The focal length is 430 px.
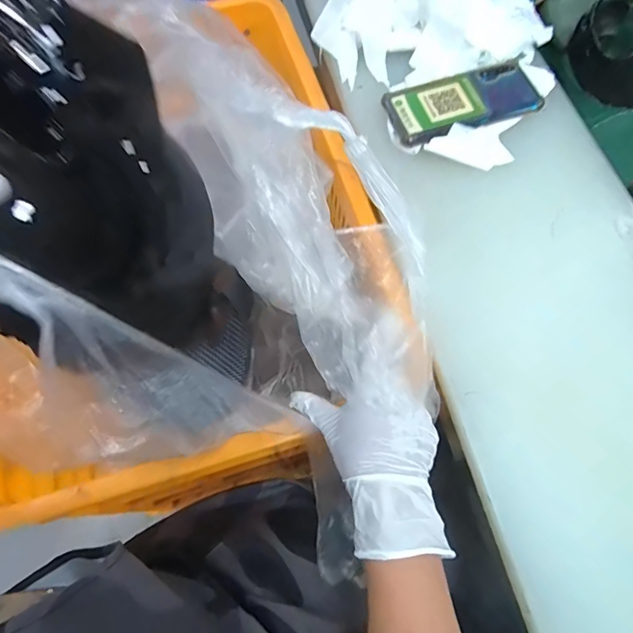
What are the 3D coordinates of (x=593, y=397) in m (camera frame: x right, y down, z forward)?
(0.249, 0.073, 0.385)

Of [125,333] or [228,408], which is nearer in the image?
[125,333]

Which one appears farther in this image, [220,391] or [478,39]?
[478,39]

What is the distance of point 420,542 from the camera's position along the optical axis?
0.26 meters

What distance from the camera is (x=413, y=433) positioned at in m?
0.32

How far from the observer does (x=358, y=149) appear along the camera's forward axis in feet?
0.89

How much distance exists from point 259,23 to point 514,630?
791 millimetres

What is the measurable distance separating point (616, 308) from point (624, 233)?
0.08 metres

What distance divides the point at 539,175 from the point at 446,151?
9.7cm

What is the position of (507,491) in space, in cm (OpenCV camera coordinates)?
(17.4, 16.0, 39.1)

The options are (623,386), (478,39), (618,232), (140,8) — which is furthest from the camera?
(478,39)

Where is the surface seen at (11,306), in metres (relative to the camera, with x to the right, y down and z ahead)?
(-0.167, -0.006, 0.234)

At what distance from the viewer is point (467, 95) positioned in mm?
464

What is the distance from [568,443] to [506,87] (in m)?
0.38

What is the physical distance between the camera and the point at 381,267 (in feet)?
1.00

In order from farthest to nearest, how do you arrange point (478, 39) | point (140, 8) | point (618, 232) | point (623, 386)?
1. point (478, 39)
2. point (618, 232)
3. point (623, 386)
4. point (140, 8)

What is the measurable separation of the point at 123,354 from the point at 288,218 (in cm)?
15.0

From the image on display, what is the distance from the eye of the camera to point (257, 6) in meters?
0.59

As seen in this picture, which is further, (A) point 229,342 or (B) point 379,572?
(A) point 229,342

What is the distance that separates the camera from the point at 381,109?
476 mm

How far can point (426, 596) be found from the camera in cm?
25.7

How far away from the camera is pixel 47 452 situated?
0.30 m

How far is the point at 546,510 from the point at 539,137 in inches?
14.43
